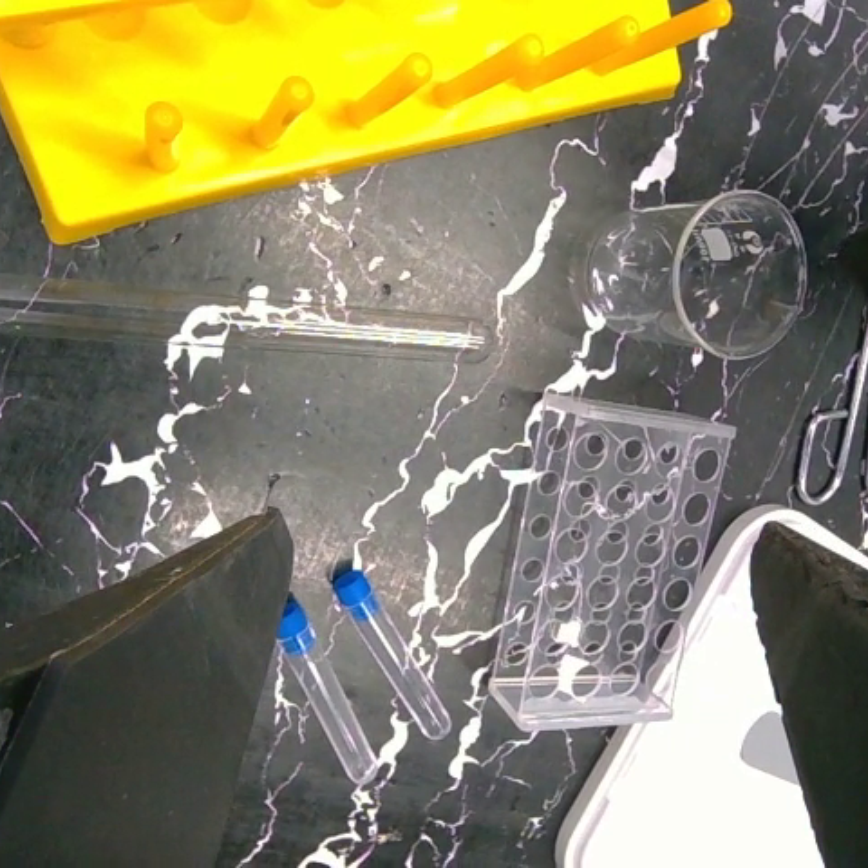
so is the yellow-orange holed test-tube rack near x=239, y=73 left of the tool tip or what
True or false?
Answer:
true
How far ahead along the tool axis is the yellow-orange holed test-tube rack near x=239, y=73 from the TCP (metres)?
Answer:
Still 0.160 m.
